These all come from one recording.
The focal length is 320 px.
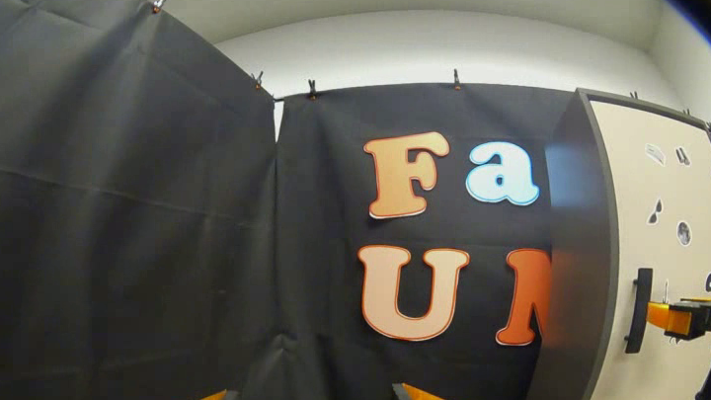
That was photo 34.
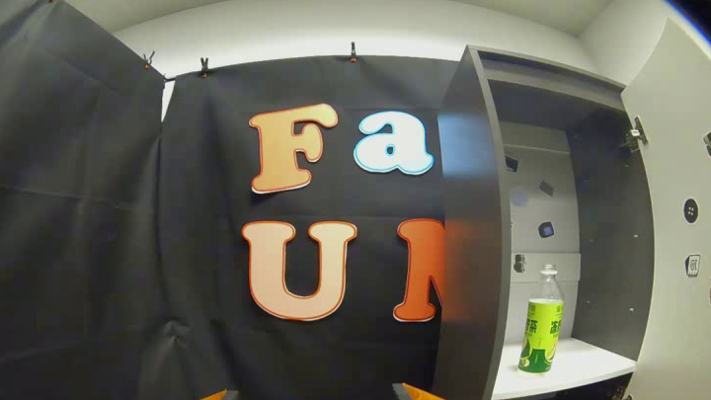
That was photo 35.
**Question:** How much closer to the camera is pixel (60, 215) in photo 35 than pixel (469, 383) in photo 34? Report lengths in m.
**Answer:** 0.287 meters

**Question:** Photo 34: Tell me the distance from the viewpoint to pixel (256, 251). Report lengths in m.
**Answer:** 0.885 meters

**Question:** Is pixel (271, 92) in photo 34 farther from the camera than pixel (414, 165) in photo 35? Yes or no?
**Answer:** yes

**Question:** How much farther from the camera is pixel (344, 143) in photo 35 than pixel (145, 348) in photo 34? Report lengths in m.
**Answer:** 0.495 meters

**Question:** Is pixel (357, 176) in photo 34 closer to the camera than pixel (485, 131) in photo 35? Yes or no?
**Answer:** no

